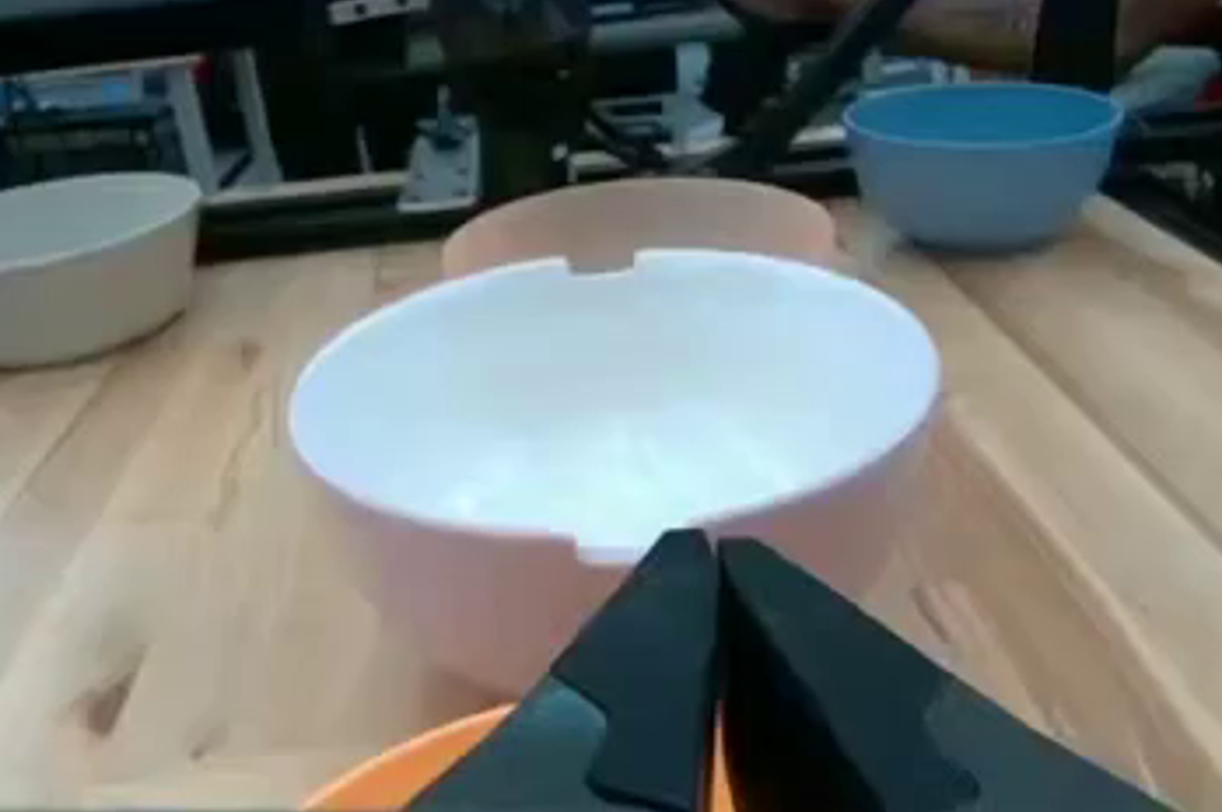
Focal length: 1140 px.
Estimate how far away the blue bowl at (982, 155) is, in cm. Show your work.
Real size ≈ 13.3 cm
Edge pixels: (856, 166), (1108, 166)
Size in pixels = 1108 − 856 = 252 px
Distance from the camera = focal length × real size ÷ size in pixels = 1140 × 13.3 ÷ 252 = 60.2 cm
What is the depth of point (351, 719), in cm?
33.4
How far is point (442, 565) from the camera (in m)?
0.261
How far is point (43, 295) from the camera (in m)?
0.566
